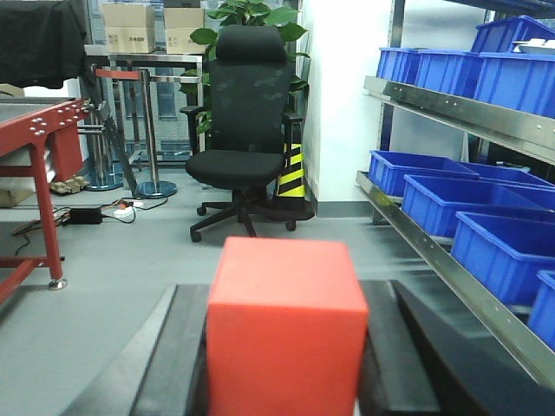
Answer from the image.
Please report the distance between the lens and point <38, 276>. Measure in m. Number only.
2.03
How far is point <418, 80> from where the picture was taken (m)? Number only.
1.83
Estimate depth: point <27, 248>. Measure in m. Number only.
2.31
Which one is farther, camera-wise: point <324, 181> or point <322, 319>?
point <324, 181>
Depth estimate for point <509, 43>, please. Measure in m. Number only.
1.99
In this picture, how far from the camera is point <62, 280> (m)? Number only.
1.95
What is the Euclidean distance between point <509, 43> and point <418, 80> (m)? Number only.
0.54
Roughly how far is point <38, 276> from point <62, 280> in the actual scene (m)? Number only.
0.17
